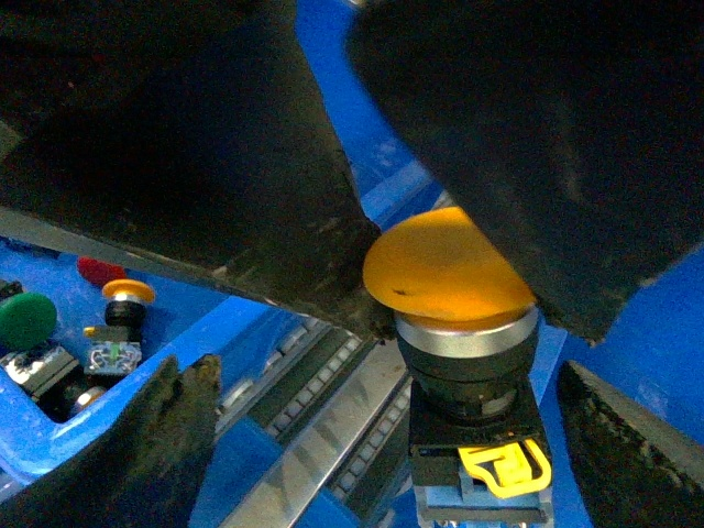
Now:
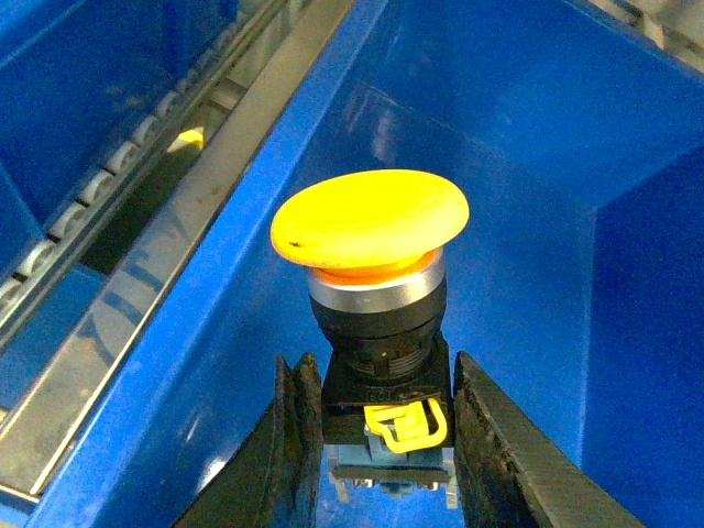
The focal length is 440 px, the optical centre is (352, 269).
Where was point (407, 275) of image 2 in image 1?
moved
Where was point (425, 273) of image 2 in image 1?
moved
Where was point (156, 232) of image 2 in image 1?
[344, 398]
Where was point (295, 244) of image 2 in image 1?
moved
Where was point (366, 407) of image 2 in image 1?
moved
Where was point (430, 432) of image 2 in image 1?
moved
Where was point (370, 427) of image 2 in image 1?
moved
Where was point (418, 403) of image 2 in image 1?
moved
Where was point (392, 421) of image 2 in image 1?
moved
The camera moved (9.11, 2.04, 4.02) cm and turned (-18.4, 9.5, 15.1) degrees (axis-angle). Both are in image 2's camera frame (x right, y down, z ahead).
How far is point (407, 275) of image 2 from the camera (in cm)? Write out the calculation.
Match in image 1: it moved, so can't triangulate
Depth by eye ≈ 8.0 cm
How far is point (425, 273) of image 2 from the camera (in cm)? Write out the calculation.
Match in image 1: it moved, so can't triangulate
Depth by eye ≈ 8.1 cm
